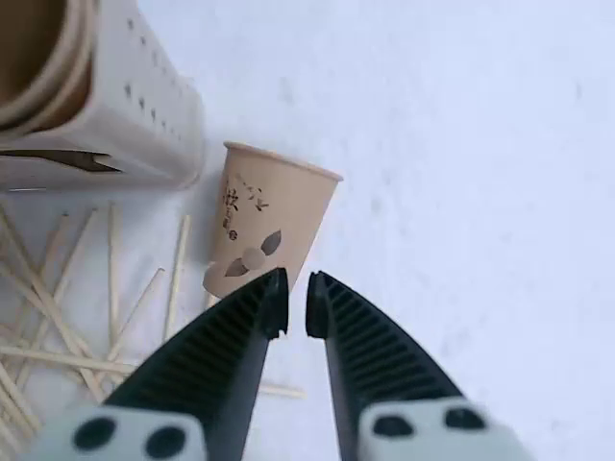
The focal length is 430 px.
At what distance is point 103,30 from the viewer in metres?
0.138

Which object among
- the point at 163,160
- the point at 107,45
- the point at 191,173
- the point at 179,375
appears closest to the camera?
the point at 179,375

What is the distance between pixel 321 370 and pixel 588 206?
217 millimetres

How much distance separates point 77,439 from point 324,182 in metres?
0.182

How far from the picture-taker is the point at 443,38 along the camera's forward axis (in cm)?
31.3

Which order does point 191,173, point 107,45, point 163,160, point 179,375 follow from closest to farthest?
point 179,375 < point 107,45 < point 163,160 < point 191,173

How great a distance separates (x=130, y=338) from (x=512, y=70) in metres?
0.324

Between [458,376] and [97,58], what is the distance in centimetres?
27.4

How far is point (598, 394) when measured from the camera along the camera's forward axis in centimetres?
29.4

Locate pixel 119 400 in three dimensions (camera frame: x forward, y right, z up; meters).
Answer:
(0.082, -0.037, -0.032)

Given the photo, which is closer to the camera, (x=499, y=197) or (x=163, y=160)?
(x=163, y=160)

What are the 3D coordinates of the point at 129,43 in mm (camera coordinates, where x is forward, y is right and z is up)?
(162, -70, 70)

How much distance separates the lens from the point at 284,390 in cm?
29.0

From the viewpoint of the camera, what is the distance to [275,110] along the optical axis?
0.306 m

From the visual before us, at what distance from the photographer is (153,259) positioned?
11.59 inches

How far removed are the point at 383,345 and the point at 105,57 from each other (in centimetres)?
12.6

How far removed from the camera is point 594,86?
0.311m

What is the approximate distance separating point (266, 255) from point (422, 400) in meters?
0.162

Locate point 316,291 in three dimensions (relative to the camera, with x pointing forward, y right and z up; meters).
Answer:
(0.130, 0.000, -0.018)

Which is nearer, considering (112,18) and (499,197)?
(112,18)

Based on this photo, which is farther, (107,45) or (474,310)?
(474,310)

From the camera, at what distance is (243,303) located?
120 millimetres

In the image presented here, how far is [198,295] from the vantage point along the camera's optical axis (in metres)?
0.293
